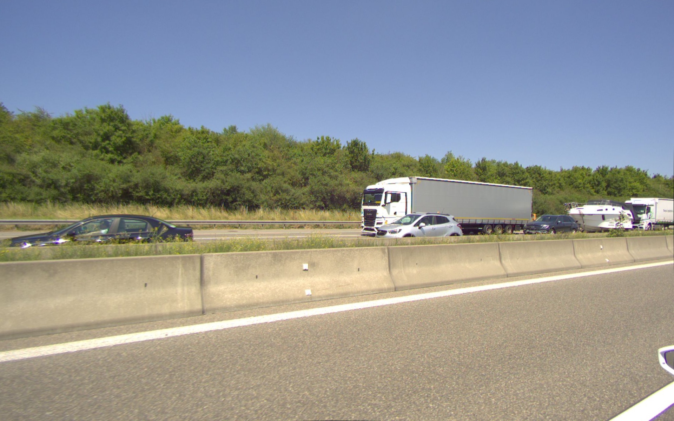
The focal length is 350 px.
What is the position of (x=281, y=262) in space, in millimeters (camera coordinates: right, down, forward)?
(-972, 788, 5736)

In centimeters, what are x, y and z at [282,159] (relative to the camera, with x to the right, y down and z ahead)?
(-716, -651, 4367)

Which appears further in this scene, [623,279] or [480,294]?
[623,279]

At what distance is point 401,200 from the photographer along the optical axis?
23375mm

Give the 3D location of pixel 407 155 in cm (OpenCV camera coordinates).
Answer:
(1175, -948, 5979)

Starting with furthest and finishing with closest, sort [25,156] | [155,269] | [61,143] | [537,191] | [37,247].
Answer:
[537,191]
[61,143]
[25,156]
[37,247]
[155,269]

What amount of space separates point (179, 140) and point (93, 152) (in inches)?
311

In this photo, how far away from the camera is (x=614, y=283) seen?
753 cm

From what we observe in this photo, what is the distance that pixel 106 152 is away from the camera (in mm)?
33277

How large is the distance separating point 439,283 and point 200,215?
90.4 ft

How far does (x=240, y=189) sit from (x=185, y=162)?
706 cm

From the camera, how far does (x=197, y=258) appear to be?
5.11 m

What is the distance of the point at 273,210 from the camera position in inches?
1364

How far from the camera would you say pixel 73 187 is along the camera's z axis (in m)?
30.1

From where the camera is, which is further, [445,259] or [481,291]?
[445,259]

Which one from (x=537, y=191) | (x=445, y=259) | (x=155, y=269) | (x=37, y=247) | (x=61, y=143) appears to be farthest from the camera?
(x=537, y=191)

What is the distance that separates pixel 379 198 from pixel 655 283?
16.2 meters

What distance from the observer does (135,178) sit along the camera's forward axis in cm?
3136

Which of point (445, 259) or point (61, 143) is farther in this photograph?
point (61, 143)

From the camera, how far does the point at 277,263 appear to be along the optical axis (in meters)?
5.71

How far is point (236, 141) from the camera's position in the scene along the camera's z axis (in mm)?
44689

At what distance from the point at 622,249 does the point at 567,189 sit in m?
71.4

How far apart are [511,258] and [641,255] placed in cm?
751
